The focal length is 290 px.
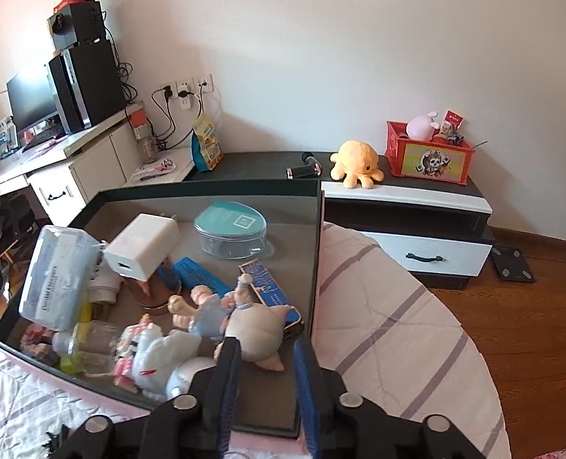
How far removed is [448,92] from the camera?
39.16 inches

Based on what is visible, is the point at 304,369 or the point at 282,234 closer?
the point at 304,369

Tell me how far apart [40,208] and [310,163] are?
6.713ft

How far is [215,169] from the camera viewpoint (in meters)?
1.188

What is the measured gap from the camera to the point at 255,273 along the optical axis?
243mm

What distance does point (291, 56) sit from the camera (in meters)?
1.030

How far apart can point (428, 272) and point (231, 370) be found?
1165 millimetres

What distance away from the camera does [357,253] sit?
0.278 m

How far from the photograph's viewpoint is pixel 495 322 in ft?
3.089

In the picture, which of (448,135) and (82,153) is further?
(448,135)

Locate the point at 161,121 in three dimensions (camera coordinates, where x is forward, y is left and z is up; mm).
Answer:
(1227, 553, 524)

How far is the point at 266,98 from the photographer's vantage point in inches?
45.34

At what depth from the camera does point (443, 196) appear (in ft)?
3.098

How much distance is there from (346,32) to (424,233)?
82.2 centimetres

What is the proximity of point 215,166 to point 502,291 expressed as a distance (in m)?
1.410

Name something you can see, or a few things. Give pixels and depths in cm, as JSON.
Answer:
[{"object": "blue card", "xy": [271, 291], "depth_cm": 22.7}, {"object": "teal-lidded container", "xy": [230, 229], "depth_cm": 26.4}]

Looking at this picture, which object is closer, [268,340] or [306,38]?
[268,340]

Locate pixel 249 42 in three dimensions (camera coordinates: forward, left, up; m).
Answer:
(1.006, 0.118, 0.766)
